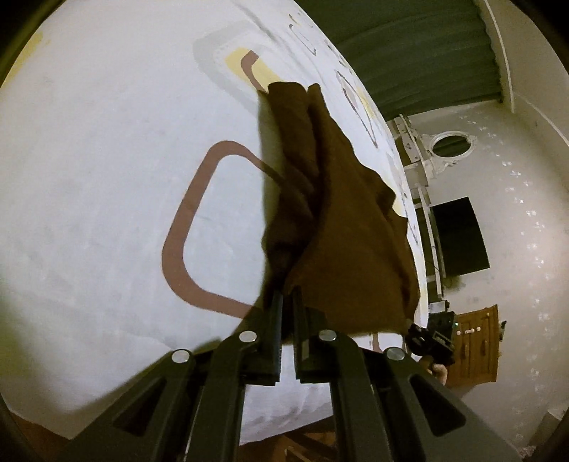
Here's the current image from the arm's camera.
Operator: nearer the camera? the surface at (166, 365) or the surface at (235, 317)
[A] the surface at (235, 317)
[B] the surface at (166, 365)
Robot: B
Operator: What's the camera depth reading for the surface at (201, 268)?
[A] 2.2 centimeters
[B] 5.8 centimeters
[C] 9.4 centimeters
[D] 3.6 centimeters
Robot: C
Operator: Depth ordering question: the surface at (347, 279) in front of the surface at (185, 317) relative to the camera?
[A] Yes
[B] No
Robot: B
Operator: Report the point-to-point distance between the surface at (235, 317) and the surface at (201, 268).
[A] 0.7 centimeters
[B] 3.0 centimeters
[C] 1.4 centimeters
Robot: B
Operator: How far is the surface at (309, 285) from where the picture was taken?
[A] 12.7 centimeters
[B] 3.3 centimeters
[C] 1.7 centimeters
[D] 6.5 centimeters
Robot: A
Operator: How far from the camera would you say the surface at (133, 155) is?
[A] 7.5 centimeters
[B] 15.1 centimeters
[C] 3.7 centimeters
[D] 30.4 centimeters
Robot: A
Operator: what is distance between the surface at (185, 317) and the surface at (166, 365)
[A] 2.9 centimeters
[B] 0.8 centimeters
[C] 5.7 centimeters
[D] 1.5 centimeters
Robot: A
